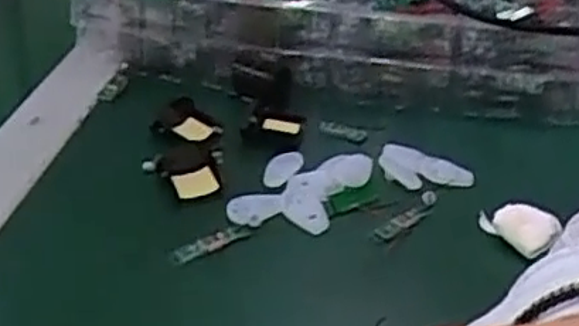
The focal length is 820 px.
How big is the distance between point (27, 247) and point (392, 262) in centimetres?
20.9

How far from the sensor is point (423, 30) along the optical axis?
0.607m

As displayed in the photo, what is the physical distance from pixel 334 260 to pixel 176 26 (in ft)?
0.832

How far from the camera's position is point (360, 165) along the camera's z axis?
0.544 metres

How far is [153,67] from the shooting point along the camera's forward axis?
2.155ft

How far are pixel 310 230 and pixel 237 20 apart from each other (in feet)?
0.698

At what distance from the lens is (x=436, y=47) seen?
2.014 feet

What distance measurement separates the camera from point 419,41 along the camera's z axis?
0.616 meters

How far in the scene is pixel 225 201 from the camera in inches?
19.99

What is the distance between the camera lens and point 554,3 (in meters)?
0.615

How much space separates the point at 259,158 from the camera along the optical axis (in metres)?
0.570

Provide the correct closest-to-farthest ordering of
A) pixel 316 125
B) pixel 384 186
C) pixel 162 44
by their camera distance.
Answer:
pixel 384 186 → pixel 316 125 → pixel 162 44

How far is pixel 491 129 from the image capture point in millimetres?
605

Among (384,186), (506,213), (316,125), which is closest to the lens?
(506,213)

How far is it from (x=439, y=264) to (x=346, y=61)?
8.25 inches

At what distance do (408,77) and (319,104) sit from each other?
0.236 ft

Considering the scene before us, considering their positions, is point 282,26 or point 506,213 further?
point 282,26

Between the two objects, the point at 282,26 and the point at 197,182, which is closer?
the point at 197,182

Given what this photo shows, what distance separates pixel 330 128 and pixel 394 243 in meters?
0.131

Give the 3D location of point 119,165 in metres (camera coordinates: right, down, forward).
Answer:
(-0.110, 0.001, 0.546)

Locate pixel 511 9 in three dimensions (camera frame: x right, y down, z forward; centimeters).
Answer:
(17.1, -11.8, 62.0)

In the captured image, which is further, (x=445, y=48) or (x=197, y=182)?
(x=445, y=48)

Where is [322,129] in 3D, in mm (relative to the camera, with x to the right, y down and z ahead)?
(23, -24, 592)
